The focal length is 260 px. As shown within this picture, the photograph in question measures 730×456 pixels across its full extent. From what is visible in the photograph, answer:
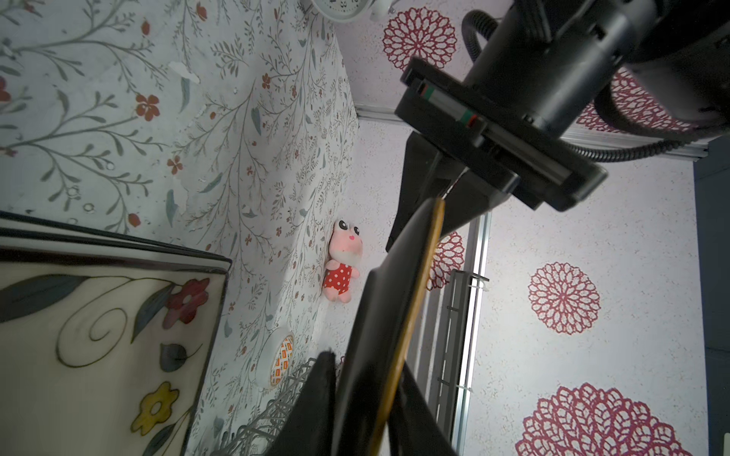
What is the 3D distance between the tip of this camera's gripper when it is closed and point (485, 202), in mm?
89

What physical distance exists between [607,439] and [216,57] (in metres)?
1.016

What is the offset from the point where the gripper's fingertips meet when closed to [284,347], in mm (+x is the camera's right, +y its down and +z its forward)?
(-151, 181, 408)

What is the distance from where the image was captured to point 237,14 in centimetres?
26.6

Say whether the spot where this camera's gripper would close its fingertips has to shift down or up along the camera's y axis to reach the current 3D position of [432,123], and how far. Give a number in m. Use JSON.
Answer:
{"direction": "up", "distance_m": 0.097}

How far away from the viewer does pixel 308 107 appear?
0.455 meters

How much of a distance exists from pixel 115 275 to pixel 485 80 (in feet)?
0.763

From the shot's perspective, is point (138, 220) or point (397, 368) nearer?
point (397, 368)

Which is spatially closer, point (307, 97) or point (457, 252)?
point (307, 97)

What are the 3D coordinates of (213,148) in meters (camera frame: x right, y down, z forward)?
(-0.154, -0.071, 0.265)

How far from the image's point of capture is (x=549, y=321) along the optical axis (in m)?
0.666

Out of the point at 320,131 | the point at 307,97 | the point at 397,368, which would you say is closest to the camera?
the point at 397,368

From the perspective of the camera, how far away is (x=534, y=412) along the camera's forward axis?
63.1 cm

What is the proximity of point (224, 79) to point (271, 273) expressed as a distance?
0.888 ft

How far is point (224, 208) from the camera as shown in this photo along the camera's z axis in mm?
294

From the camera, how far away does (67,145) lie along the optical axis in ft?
0.507

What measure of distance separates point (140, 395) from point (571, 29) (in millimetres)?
331

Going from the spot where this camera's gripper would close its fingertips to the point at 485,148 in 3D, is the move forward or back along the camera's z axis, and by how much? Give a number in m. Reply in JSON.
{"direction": "forward", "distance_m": 0.029}

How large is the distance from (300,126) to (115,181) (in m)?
0.295

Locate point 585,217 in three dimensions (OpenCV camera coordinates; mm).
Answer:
(619, -10, 706)

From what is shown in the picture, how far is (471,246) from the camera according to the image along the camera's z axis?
734mm

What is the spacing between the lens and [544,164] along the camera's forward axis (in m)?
0.111

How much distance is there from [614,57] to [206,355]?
13.51 inches

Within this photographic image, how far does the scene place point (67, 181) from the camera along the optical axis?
0.517ft

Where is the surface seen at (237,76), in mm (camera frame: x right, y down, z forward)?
(-137, -150, 280)

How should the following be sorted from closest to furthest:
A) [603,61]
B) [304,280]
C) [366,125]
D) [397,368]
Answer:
[397,368] → [603,61] → [304,280] → [366,125]

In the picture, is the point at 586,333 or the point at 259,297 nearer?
the point at 259,297
